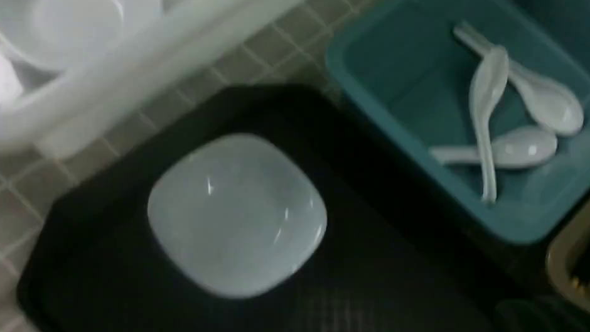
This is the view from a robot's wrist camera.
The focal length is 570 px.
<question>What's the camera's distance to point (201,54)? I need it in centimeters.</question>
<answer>It's 46.9 cm away.</answer>
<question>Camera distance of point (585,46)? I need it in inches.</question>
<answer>It's 22.1 in away.</answer>
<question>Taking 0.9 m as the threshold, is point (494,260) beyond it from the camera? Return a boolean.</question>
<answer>False</answer>
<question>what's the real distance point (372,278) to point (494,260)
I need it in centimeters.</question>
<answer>Roughly 11.6 cm in a straight line.</answer>
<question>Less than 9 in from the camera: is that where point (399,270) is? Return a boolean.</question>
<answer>False</answer>
